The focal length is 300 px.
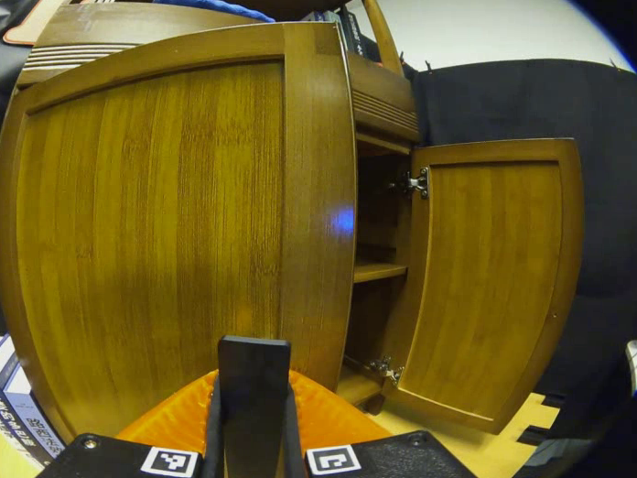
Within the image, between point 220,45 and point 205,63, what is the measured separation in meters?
0.02

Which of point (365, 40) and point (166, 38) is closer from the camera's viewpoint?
point (166, 38)

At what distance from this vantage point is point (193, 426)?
0.256ft

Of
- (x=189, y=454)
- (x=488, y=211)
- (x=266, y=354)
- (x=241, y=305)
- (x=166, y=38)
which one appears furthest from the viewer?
(x=488, y=211)

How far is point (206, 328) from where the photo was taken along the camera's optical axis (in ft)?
0.48

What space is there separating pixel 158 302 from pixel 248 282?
52mm

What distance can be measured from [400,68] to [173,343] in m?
0.57

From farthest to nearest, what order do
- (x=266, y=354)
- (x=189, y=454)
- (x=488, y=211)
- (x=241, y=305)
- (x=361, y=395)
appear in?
(x=361, y=395) → (x=488, y=211) → (x=241, y=305) → (x=266, y=354) → (x=189, y=454)

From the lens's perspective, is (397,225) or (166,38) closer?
(166,38)

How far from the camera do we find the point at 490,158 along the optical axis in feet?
1.14

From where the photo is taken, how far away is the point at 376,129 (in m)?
0.38

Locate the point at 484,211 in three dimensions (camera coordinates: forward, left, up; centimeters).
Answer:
(36.6, -23.9, 4.2)

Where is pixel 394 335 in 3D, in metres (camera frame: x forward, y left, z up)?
(0.495, -0.144, -0.194)

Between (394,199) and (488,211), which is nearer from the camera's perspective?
(488,211)

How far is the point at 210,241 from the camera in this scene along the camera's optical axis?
0.14 metres

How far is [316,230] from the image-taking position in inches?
5.80

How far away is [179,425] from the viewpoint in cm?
7.7

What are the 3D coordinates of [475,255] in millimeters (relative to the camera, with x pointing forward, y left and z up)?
(380, -230, -25)

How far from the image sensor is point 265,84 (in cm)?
13.9

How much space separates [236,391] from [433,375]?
17.36 inches

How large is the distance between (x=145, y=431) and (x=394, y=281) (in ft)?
1.54

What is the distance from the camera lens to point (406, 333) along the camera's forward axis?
0.47 meters

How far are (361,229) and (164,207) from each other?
45.5 cm
